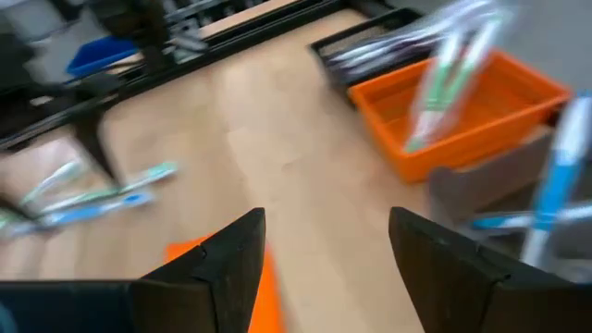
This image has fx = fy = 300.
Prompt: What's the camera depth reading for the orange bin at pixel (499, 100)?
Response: 305 millimetres

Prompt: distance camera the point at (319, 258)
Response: 258 millimetres

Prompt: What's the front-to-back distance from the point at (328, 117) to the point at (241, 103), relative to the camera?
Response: 64 millimetres

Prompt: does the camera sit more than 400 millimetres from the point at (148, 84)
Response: Yes

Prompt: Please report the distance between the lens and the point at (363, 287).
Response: 235 millimetres

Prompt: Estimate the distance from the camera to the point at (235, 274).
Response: 71 millimetres

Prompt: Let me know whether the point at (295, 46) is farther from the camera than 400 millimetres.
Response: Yes

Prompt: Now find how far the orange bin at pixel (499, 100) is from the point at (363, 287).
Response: 237 millimetres

